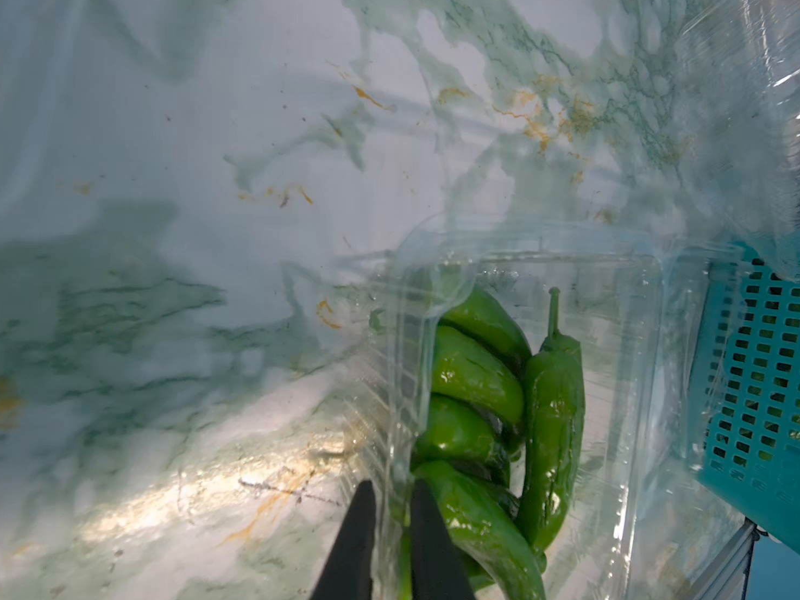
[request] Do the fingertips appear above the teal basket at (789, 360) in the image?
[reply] No.
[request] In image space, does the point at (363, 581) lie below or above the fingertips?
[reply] The point at (363, 581) appears below the fingertips in the image.
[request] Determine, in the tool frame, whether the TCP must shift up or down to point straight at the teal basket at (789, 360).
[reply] You'd move down.
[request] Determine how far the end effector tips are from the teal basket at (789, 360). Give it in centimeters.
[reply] Distance is 35.1 cm.
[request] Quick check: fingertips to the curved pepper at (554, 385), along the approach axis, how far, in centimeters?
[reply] Around 5.2 cm to go.
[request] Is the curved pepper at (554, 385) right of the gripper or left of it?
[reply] Going by the photo, right.
